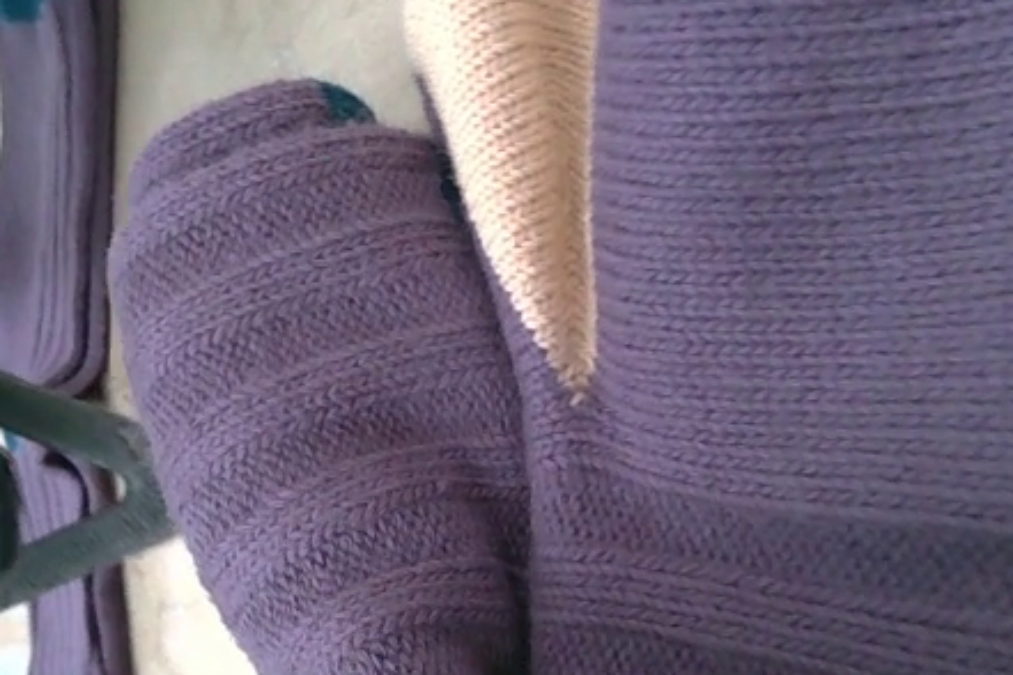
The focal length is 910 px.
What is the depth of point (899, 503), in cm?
6.8
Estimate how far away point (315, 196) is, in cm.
9.4
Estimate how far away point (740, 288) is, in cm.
7.5
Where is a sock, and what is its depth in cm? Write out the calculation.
Position in the image: (318, 363)
Edges: (207, 587), (522, 494)
Size in the image = √((522 - 207)² + (587 - 494)²) = 328 px
Actual size ≈ 3.4 cm
Distance from the camera = focal length × actual size / size in the image = 910 × 3.4 / 328 = 9.4 cm
